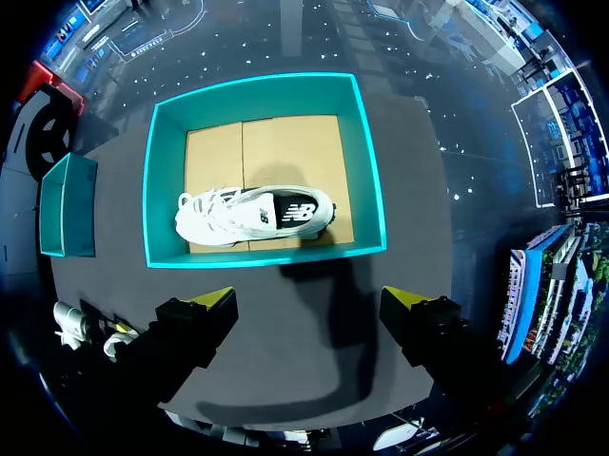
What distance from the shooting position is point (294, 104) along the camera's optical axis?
360mm

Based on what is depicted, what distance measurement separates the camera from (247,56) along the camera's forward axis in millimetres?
415

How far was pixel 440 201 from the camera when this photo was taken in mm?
430

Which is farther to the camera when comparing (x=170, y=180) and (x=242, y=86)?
(x=170, y=180)

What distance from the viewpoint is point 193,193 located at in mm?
383

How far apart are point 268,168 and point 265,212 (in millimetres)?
143

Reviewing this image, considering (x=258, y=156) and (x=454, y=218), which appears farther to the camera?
(x=454, y=218)

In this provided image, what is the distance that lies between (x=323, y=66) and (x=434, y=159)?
383 mm

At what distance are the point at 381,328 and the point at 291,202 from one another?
1.146 feet

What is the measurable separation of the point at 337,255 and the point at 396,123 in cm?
38.1

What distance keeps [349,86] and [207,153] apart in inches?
12.64

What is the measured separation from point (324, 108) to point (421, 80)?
1.277 ft

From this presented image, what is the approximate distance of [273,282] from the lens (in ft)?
1.280

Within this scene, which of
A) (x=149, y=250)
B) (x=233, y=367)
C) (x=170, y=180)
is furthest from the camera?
(x=233, y=367)

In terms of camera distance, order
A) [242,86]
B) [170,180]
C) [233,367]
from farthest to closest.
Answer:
1. [233,367]
2. [170,180]
3. [242,86]

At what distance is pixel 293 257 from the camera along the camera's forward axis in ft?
0.849

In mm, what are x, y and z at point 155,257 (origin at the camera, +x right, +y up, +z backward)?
(-253, -64, -259)

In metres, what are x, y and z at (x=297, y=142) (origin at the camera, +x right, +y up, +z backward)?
(-0.025, 0.163, -0.404)

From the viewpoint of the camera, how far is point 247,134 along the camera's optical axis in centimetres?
39.6

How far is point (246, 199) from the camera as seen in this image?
11.70 inches

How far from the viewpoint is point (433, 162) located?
0.434 meters

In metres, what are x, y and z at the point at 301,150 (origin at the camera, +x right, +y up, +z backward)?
(-0.017, 0.143, -0.404)

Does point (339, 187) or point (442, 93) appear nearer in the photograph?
point (339, 187)
